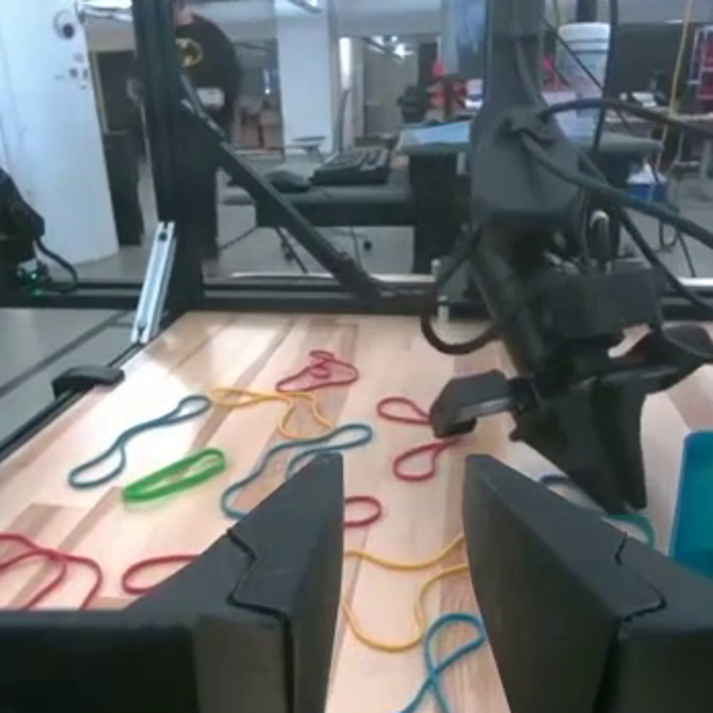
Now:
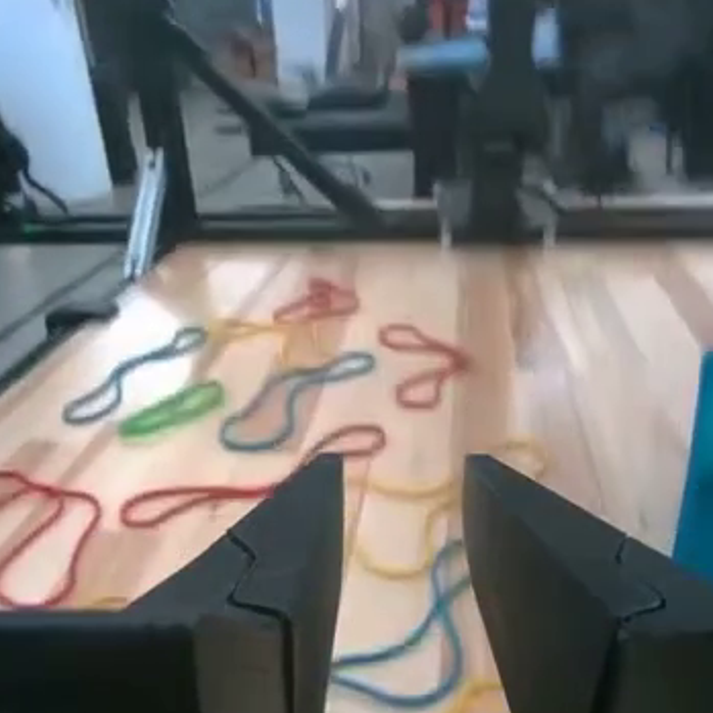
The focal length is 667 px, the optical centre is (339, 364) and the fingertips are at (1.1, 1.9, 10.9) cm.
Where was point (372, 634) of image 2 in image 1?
[366, 707]
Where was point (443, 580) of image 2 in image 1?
[436, 652]
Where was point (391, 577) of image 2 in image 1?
[384, 649]
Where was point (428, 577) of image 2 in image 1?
[420, 650]
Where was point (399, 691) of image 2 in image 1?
out of view
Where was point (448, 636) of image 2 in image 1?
[439, 711]
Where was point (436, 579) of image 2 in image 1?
[428, 651]
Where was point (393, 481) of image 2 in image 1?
[388, 554]
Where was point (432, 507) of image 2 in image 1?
[426, 580]
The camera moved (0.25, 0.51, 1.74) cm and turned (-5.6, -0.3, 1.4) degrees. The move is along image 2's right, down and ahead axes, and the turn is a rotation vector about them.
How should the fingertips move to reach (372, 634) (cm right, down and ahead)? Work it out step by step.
In image 1: (366, 707)
Lens distortion: small
Corrected for the turn = (366, 707) rotated by (5.6, 0.3, -1.4) degrees = (375, 628)
Shift in y = 628 - 634 = -6 px, too small to triangulate
Estimated depth ≈ 27.4 cm
Right of the camera = (x - centre x) × depth / focal length = (372 - 339) × 27.4 / 667 = 1.4 cm
Down from the camera = (y - centre y) × depth / focal length = (634 - 364) × 27.4 / 667 = 11.1 cm
Offset = (right, down, depth) - fingertips = (1.4, 11.1, 27.4) - (1.1, 1.9, 10.9) = (0.3, 9.2, 16.5) cm
Between the fingers? no
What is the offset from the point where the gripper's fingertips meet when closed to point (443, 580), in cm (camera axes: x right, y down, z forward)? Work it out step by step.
In image 1: (436, 652)
Lens distortion: small
Corrected for the turn = (436, 652) rotated by (5.6, 0.3, -1.4) degrees = (442, 575)
Shift in y = 575 - 580 = -5 px, too small to triangulate
Estimated depth ≈ 29.8 cm
Right of the camera = (x - centre x) × depth / focal length = (443 - 339) × 29.8 / 667 = 4.6 cm
Down from the camera = (y - centre y) × depth / focal length = (580 - 364) × 29.8 / 667 = 9.7 cm
Offset = (right, down, depth) - fingertips = (4.6, 9.7, 29.8) - (1.1, 1.9, 10.9) = (3.5, 7.8, 18.9) cm
Between the fingers? no
